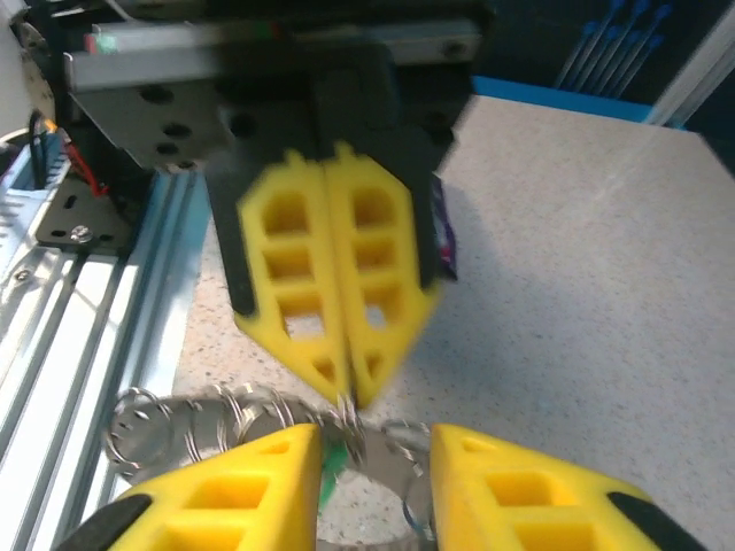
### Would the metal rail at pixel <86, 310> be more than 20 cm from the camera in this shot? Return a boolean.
true

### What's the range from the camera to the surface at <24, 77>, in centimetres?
Estimated at 31.7 cm.

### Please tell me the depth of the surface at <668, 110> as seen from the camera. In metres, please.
It's roughly 0.733 m from the lens.

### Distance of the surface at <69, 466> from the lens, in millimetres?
Depth: 268 mm.

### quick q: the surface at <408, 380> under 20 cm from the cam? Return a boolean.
false

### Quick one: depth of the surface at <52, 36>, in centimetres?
It's 28.1 cm away.

